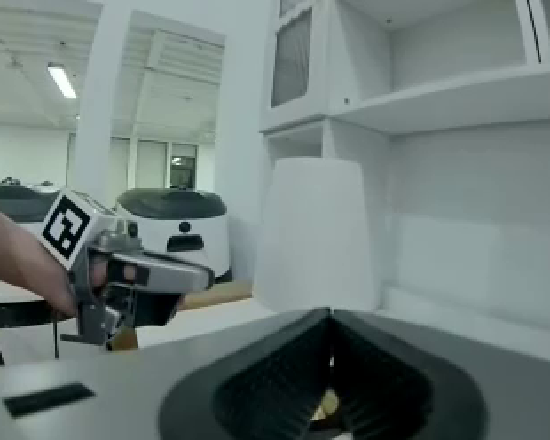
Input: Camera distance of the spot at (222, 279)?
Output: 135.8 cm
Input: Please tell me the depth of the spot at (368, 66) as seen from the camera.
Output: 57.7 cm
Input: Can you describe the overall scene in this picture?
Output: A gripper's dark jaws are at the bottom of the view, facing a white tapered object beside a white shelving unit. On the left, a hand holds a metallic device with a black-and-white square marker on it. Behind it are a rounded white machine with a dark top and a room with a lit ceiling.
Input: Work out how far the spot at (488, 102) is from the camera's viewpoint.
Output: 31.2 cm
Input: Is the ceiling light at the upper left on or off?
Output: It is on.
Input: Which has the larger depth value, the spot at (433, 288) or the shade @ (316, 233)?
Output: The spot at (433, 288)
